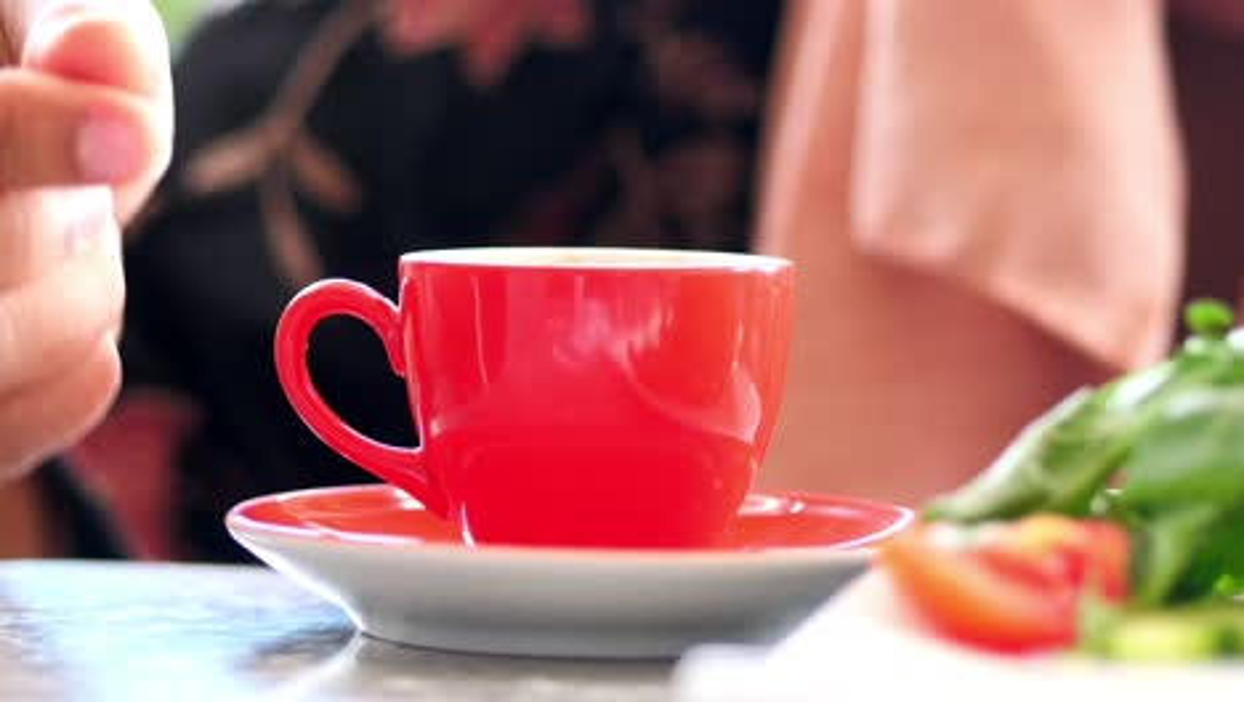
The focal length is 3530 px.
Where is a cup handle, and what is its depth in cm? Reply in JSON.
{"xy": [314, 402], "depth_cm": 79.7}
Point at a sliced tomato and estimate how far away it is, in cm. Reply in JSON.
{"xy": [1008, 578], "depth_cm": 64.5}
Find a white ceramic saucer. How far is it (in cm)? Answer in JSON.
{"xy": [562, 581], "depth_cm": 70.7}
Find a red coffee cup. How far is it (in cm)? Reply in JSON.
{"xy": [570, 386], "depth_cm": 74.2}
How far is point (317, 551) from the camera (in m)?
0.726
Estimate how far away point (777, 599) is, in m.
0.724
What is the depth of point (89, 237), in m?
0.887
